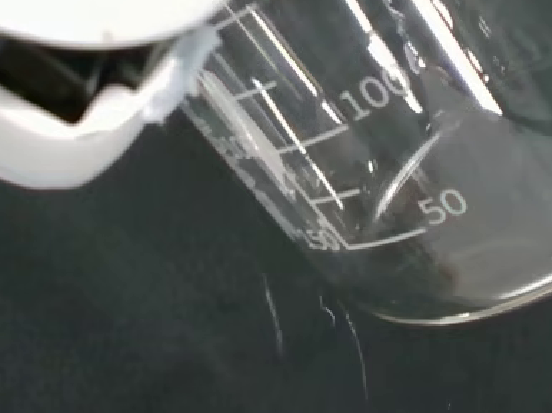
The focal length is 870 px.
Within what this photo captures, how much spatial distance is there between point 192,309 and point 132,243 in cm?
2.9

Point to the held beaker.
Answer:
(472, 105)

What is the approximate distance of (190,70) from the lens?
0.442 ft

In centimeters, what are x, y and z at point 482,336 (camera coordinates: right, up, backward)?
(8.0, -5.0, -34.0)

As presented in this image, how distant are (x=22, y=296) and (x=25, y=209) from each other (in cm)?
2.4

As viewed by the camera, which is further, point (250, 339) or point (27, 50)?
point (250, 339)

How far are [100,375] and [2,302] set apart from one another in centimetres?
3.7

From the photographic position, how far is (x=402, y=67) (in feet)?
0.450

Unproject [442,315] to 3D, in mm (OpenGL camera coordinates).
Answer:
(28, -18, -147)

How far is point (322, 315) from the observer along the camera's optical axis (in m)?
0.298

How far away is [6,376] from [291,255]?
9.8cm

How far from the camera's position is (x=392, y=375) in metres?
0.316

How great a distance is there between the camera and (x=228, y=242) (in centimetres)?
27.6

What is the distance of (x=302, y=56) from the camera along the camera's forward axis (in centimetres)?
13.7

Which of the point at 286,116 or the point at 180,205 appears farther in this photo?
the point at 180,205

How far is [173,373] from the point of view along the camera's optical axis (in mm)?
269

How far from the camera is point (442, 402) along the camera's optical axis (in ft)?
1.085

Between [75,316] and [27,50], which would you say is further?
[75,316]
